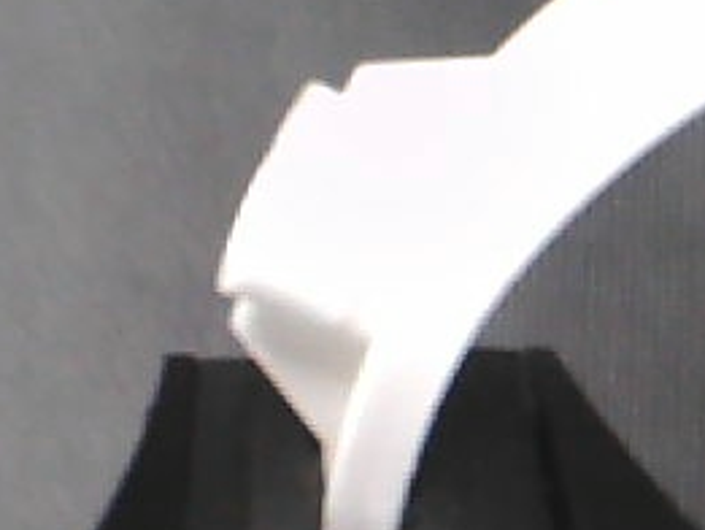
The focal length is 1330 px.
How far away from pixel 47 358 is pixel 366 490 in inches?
8.77

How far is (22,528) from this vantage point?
30.7cm

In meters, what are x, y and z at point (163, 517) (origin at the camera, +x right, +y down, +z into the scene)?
(-0.013, 0.017, 0.096)

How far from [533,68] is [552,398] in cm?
2.6

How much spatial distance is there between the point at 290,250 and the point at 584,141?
2.3 cm

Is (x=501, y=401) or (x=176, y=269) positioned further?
(x=176, y=269)

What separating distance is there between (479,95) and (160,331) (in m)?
0.218

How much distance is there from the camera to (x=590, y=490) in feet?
0.305

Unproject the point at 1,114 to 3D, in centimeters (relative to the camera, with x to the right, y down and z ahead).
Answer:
(-8.1, -3.5, 30.8)

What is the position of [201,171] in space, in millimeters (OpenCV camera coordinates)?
(-34, -21, 302)

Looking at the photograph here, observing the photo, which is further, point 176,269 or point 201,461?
point 176,269

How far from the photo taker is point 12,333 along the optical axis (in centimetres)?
30.7

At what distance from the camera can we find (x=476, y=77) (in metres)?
0.095

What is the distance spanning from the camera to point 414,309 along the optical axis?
91 mm

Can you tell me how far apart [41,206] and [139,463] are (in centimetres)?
21.4

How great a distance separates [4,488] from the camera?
308mm

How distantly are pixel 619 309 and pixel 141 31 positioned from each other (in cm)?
12.4

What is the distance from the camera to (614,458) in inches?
3.86

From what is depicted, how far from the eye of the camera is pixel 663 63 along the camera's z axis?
0.090m

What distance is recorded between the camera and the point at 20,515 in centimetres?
30.7

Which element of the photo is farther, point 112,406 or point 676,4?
point 112,406
